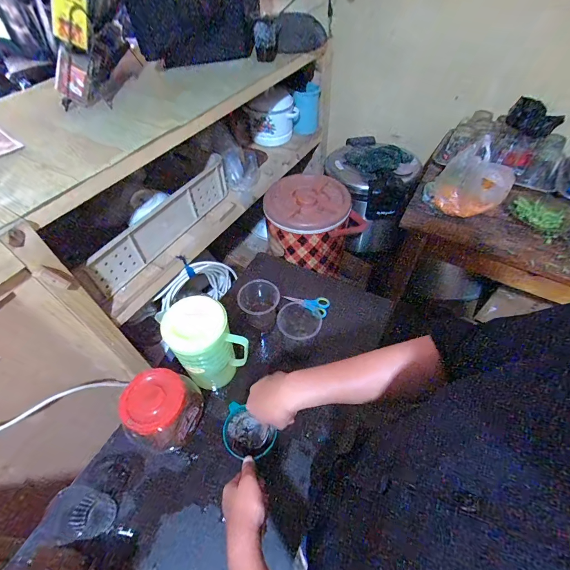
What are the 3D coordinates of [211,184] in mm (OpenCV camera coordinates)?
(-242, -331, 1052)

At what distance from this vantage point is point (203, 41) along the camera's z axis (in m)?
1.021

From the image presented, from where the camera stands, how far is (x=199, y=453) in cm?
59.4

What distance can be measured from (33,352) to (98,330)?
13.5cm

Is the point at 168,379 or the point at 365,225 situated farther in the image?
the point at 365,225

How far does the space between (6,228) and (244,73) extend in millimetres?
914

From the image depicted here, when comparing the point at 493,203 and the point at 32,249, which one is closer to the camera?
the point at 32,249

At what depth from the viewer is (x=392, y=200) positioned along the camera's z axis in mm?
1164

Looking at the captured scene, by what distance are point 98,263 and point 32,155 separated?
0.273m

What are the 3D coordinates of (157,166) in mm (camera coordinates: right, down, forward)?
(-425, -396, 1063)

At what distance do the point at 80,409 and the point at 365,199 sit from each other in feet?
3.776

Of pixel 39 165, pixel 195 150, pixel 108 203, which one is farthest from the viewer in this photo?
pixel 195 150

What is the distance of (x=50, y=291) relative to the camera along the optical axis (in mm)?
673

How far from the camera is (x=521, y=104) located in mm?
1097

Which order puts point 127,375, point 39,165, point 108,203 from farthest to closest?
point 127,375, point 108,203, point 39,165

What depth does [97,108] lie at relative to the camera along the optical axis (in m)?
0.873

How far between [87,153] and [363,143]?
1.015 m

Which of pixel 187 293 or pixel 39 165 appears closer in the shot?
pixel 39 165

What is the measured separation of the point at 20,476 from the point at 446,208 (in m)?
1.359

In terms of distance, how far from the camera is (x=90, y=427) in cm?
95.3

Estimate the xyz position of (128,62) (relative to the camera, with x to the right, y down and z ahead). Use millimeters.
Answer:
(-497, -704, 1007)

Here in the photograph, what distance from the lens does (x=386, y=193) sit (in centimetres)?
116.2

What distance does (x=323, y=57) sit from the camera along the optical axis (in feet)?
4.246
